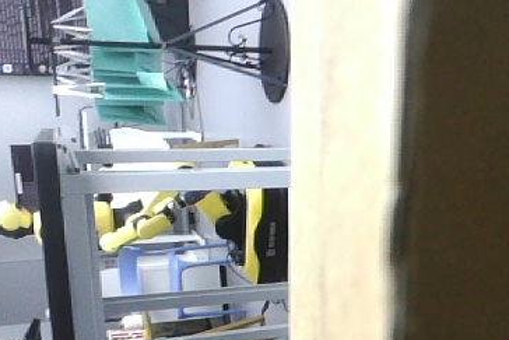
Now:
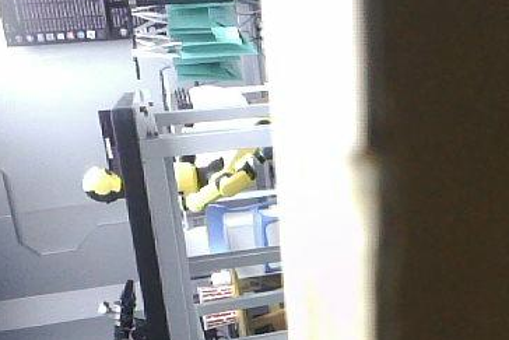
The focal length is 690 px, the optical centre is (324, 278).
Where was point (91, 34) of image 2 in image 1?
[8, 68]
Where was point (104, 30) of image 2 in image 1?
[22, 65]
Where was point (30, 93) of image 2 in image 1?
out of view
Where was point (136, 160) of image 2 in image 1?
[56, 195]
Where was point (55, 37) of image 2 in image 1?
out of view
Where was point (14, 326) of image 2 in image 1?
out of view
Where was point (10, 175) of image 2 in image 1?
out of view
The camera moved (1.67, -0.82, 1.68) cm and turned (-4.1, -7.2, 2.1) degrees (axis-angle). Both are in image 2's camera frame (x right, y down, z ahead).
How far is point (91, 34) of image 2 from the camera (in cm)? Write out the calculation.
Same point in image 1: (8, 68)
Lens distortion: small
With the camera's turn undone = (8, 68) rotated by (4.1, 7.2, -2.1) degrees = (94, 34)
Parallax in x = 94 − 91 = 3 px, too small to triangulate
Estimated depth ≈ 437.9 cm
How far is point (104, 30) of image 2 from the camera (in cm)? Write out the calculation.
Same point in image 1: (22, 65)
Lens distortion: small
With the camera's turn undone = (22, 65) rotated by (4.1, 7.2, -2.1) degrees = (106, 30)
Parallax in x = 106 − 104 = 2 px, too small to triangulate
Estimated depth ≈ 439.5 cm
